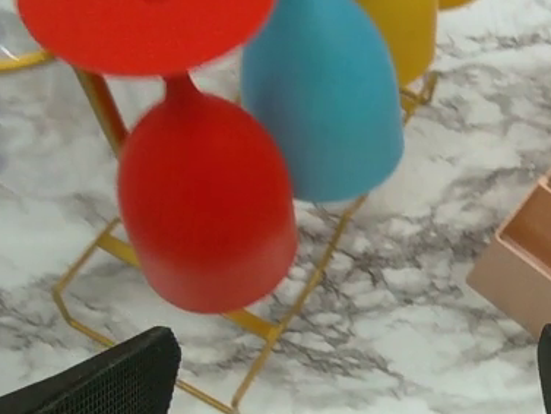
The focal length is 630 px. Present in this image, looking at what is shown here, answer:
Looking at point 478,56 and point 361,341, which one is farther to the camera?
point 478,56

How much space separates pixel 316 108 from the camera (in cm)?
29.6

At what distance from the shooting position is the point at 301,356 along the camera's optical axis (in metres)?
0.492

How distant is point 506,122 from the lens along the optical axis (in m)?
0.595

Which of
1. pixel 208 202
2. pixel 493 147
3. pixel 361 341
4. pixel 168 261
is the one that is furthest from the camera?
pixel 493 147

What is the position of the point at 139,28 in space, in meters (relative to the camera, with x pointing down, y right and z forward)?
(-0.049, -0.037, 0.190)

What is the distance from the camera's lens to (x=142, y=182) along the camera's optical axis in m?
0.268

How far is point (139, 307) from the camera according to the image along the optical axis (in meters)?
0.514

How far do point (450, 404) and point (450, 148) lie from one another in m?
0.239

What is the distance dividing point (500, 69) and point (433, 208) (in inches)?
7.19

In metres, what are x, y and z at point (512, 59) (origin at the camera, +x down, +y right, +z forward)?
(-0.153, 0.244, 0.633)

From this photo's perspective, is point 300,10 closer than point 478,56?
Yes

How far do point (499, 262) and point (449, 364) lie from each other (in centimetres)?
9.4

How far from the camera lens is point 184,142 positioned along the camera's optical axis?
25.4 cm

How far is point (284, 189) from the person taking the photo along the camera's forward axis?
0.295 metres

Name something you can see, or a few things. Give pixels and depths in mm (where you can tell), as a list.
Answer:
- rack (108,119): 296 mm
- red glass (203,201)
- blue glass (325,76)

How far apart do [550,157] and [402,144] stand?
0.981 ft

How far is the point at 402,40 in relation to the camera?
1.163 ft
